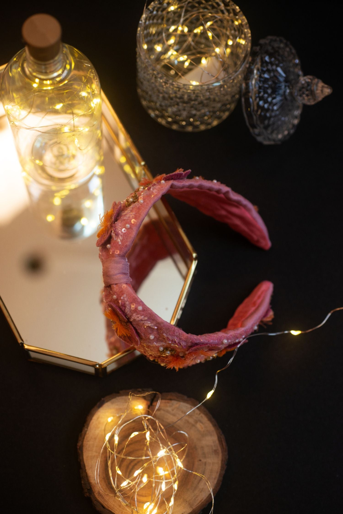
What is the true length of the bottle neck seen at (45,66), not its size in pixels? Roughly is fine. around 3 cm
How wide should I open the fingers to get around the cork stopper seen at (42,37)? Roughly is fine. around 3 cm
Judging by the image, how wide do you think the ornate glass lid seen at (277,90) is? Roughly is fine. around 10 cm
Is the breadth of the pink embroidered headband seen at (135,309) smaller than 20 cm? yes
